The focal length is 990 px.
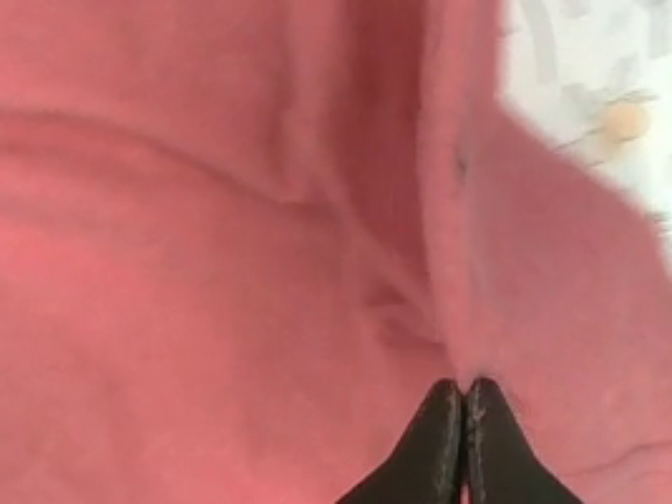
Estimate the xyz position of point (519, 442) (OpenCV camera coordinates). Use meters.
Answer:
(0.022, 0.022, 0.114)

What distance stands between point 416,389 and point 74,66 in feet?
0.422

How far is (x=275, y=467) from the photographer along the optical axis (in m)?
0.301

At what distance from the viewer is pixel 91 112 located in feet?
0.901

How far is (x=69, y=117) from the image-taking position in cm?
27.5

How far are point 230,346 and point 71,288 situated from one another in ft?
0.151

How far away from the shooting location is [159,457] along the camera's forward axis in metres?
0.298

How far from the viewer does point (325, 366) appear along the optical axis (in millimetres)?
293

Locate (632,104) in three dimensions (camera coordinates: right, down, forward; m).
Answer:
(0.085, -0.042, 0.277)

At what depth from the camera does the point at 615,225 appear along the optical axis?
0.284 m

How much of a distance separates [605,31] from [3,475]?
0.214 metres

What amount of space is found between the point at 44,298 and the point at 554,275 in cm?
14.3

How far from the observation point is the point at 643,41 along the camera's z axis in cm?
27.2

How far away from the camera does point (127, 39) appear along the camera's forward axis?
270 millimetres

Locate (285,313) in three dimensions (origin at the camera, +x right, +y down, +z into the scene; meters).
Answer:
(-0.014, 0.018, 0.288)

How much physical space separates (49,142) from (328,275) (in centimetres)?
8.2

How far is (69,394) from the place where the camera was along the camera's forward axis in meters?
0.293
